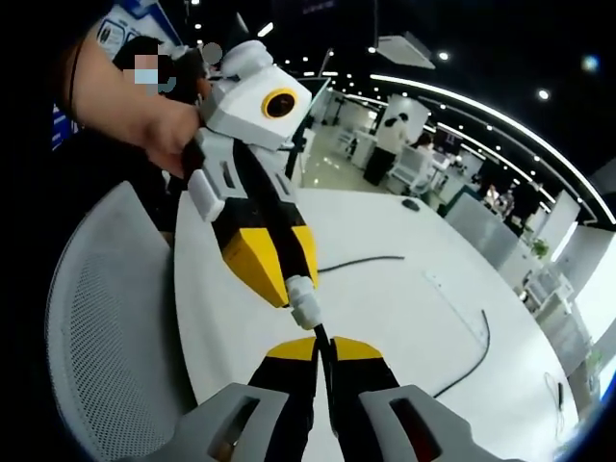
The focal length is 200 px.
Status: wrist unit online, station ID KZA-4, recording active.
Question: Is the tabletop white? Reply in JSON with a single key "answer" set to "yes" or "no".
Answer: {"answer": "yes"}

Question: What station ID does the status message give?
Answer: The station ID is KZA-4.

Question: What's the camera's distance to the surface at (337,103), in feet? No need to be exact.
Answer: 16 feet from the camera.

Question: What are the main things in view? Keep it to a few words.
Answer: Table, cables, grippers, chairs, people, ceiling lights

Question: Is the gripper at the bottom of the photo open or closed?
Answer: The gripper is closed, or nearly so, on a thin black cable.

